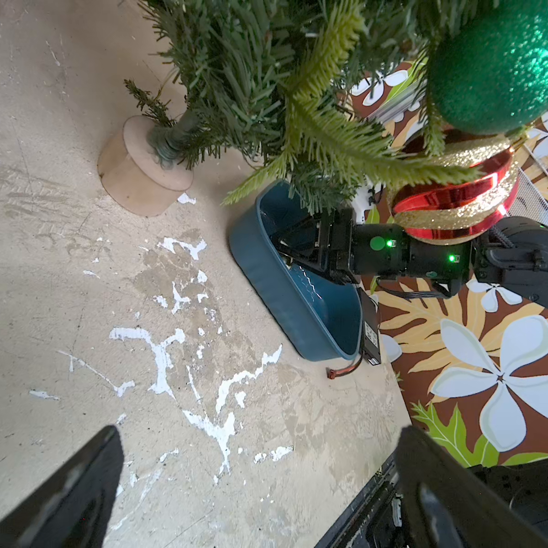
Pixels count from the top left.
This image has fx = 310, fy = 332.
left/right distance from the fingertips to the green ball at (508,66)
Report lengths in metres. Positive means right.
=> 0.104
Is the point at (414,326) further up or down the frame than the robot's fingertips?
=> up
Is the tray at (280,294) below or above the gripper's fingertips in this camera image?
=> above
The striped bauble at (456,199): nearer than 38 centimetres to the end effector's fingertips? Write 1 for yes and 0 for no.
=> 1
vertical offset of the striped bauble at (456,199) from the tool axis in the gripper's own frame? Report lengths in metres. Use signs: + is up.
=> 0.041
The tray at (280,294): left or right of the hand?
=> right
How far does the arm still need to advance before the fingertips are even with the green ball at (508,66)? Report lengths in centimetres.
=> 8.9
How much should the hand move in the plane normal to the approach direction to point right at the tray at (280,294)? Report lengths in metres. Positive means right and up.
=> [0.024, -0.111]
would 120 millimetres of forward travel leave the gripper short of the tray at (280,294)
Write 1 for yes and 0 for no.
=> 1
